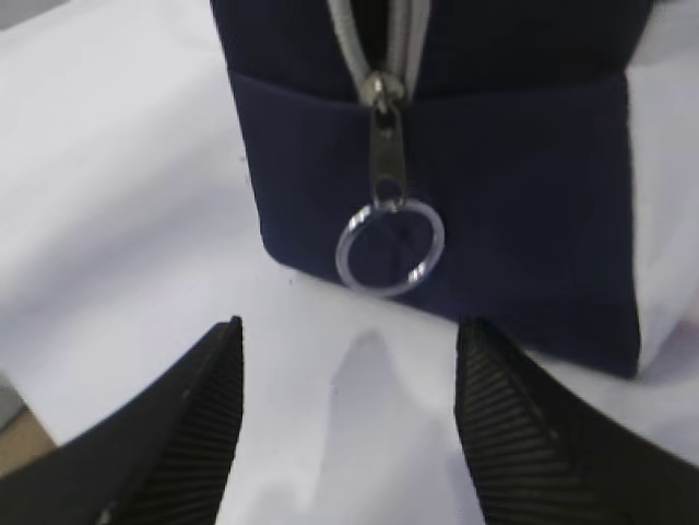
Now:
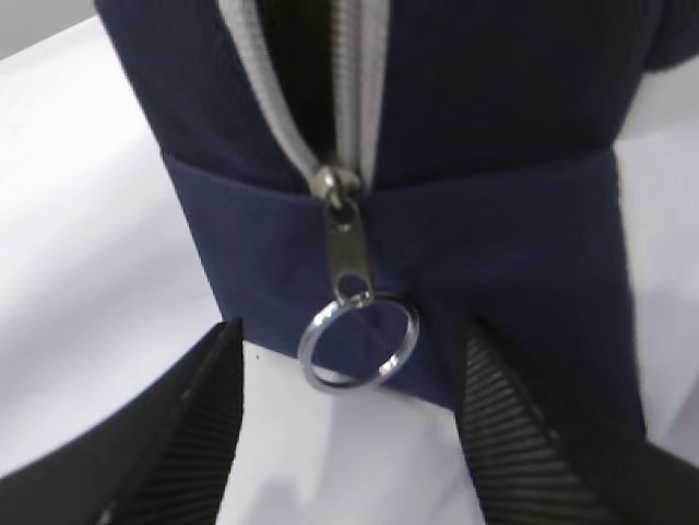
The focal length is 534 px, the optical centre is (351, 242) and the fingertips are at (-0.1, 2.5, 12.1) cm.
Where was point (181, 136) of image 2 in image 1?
[249, 49]
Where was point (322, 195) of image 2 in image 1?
[370, 100]
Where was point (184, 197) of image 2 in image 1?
[242, 110]
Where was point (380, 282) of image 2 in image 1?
[412, 190]
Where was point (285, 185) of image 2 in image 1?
[337, 94]
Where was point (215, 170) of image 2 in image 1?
[276, 81]
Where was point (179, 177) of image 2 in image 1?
[240, 89]
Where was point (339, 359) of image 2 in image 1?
[369, 269]
